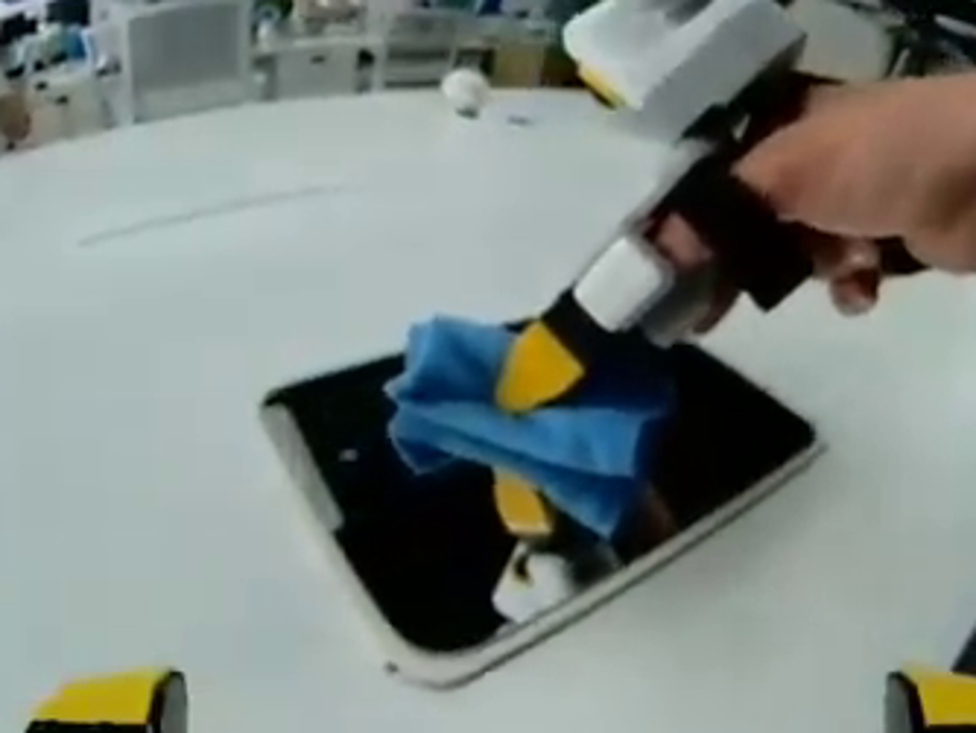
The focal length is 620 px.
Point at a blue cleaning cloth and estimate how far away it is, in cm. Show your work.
Location: (580, 448)
Endpoints: (404, 372), (647, 456)
Apparent span = √((647 − 404)² + (456 − 372)²) = 257 px
True span ≈ 10.6 cm
Distance = focal length × true span / apparent span = 620 × 10.6 / 257 = 25.6 cm
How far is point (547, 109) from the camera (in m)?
1.04
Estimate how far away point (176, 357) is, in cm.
29.7
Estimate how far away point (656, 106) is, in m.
0.17
